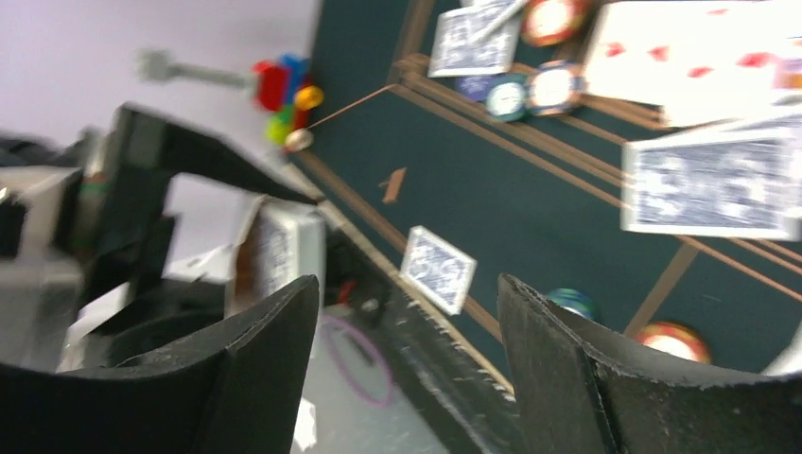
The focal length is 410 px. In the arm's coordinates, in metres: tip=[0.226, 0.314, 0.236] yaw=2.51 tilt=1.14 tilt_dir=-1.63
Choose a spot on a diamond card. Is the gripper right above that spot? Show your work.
Diamond card: at (438, 267)
Where the gripper would land: (642, 280)
Gap right in the picture ≈ -0.199 m
Gap up in the picture ≈ 0.004 m
Picture right, in the arm's axes = (cos(yaw), sin(yaw)) = (cos(2.51), sin(2.51)) = (-0.807, 0.590)
Picture up, in the arm's axes = (-sin(yaw), cos(yaw)) = (-0.590, -0.807)
Move = gap right * picture right + gap up * picture up = -0.199 * (-0.807, 0.590) + 0.004 * (-0.590, -0.807) = (0.158, -0.121) m
Target = tip + move = (0.226, 0.314) + (0.158, -0.121) = (0.384, 0.193) m
Distance to move = sqrt(0.158^2 + (-0.121)^2) = 0.199 m
Lined up (within 0.02 m)? 0.199 >= 0.02, so no
